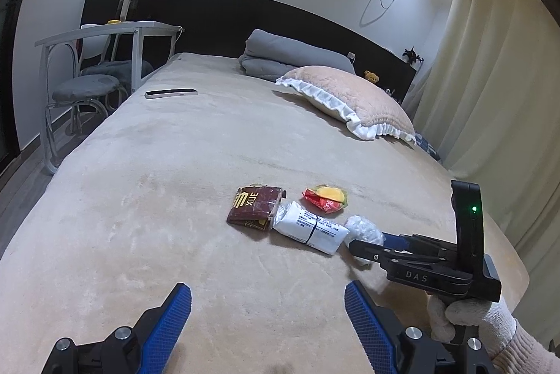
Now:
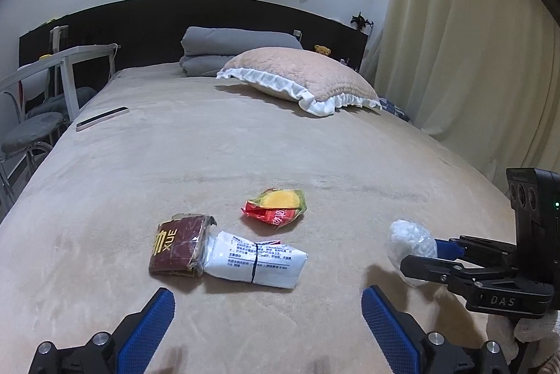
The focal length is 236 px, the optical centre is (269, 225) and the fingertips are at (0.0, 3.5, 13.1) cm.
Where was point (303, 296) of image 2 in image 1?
[338, 263]
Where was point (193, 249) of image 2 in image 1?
[271, 208]
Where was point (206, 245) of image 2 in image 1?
[280, 209]
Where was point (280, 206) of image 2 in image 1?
[331, 198]
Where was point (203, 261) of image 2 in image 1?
[275, 219]
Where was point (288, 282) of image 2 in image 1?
[331, 249]
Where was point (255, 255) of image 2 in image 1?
[315, 221]
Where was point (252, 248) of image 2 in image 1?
[314, 216]
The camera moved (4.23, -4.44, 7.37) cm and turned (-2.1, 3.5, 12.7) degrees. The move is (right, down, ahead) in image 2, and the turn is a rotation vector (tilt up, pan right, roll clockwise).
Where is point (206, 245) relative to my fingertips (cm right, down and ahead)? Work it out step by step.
Same point in image 1: (280, 209)
Lens distortion: small
Corrected for the turn = (280, 209) rotated by (2.1, -3.5, -12.7) degrees = (261, 200)
Shift in x = 261 - 206 = 55 px
Pixels from centre = 261 - 269 = -8 px
Depth = (focal length × move right - pixels from centre × move ahead) / shift = (236 × 4.23 - (-8) × 7.37) / 55 = (998.28 - (-58.96)) / 55 = 1057.24 / 55 = 19.2 cm
Right of the camera ≈ -5.3 cm
Down from the camera ≈ 1.7 cm
Offset = (right, down, depth) - fingertips = (-5.3, 1.7, 19.2) - (0.0, 3.5, 13.1) = (-5.3, -1.8, 6.1) cm
If I closed now, would that point be between the fingertips? no
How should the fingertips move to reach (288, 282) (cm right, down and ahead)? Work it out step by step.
Same point in image 1: (331, 249)
Lens distortion: small
Corrected for the turn = (331, 249) rotated by (2.1, -3.5, -12.7) degrees = (319, 228)
Shift in y = 228 - 282 = -54 px
Pixels from centre = 228 - 225 = 3 px
Depth = (focal length × move down - pixels from centre × move ahead) / shift = (236 × (-4.44) - 3 × 7.37) / (-54) = (-1047.84 - 22.11) / (-54) = -1069.95 / (-54) = 19.8 cm
Right of the camera ≈ 1.7 cm
Down from the camera ≈ 4.9 cm
Offset = (right, down, depth) - fingertips = (1.7, 4.9, 19.8) - (0.0, 3.5, 13.1) = (1.7, 1.4, 6.7) cm
If I closed now, would that point be between the fingertips? no
